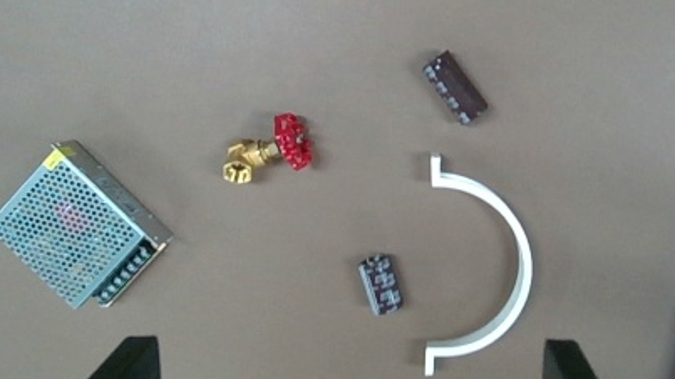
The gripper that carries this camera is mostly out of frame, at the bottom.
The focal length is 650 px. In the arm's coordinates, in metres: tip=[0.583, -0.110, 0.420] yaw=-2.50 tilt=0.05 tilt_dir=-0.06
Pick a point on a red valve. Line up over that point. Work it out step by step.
Red valve: at (292, 138)
Going straight down, the gripper lands at: (400, 172)
Error right in the picture ≈ -0.089 m
Error up in the picture ≈ 0.036 m
Picture right, in the arm's axes = (cos(yaw), sin(yaw)) = (cos(-2.50), sin(-2.50)) = (-0.801, -0.598)
Picture up, in the arm's axes = (-sin(yaw), cos(yaw)) = (0.598, -0.801)
Move = error right * picture right + error up * picture up = -0.089 * (-0.801, -0.598) + 0.036 * (0.598, -0.801) = (0.093, 0.024) m
Goal = tip + move = (0.583, -0.110) + (0.093, 0.024) = (0.676, -0.086) m
Distance to move = sqrt(0.093^2 + 0.024^2) = 0.096 m
Lined up before moving (within 0.02 m)? 0.096 >= 0.02, so no
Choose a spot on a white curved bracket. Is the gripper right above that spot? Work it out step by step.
White curved bracket: at (496, 327)
Going straight down, the gripper lands at: (400, 172)
Error right in the picture ≈ 0.082 m
Error up in the picture ≈ -0.139 m
Picture right, in the arm's axes = (cos(yaw), sin(yaw)) = (cos(-2.50), sin(-2.50)) = (-0.801, -0.598)
Picture up, in the arm's axes = (-sin(yaw), cos(yaw)) = (0.598, -0.801)
Move = error right * picture right + error up * picture up = 0.082 * (-0.801, -0.598) + (-0.139) * (0.598, -0.801) = (-0.149, 0.062) m
Goal = tip + move = (0.583, -0.110) + (-0.149, 0.062) = (0.434, -0.048) m
Distance to move = sqrt((-0.149)^2 + 0.062^2) = 0.161 m
Lined up (within 0.02 m)? 0.161 >= 0.02, so no
